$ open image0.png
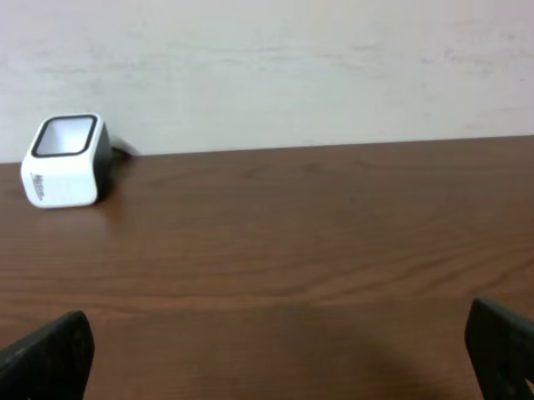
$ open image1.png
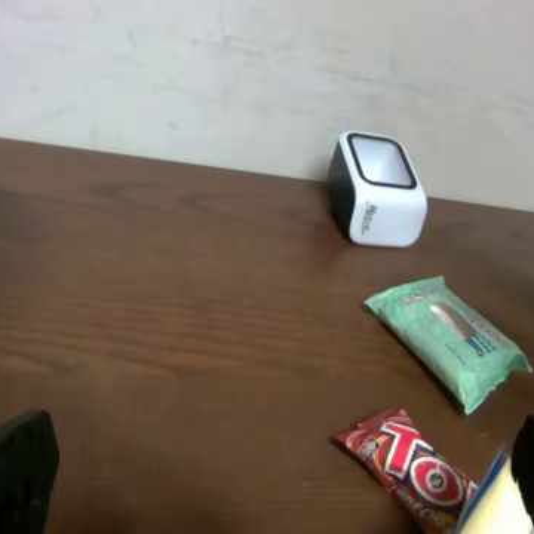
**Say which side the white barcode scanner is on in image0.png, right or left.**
left

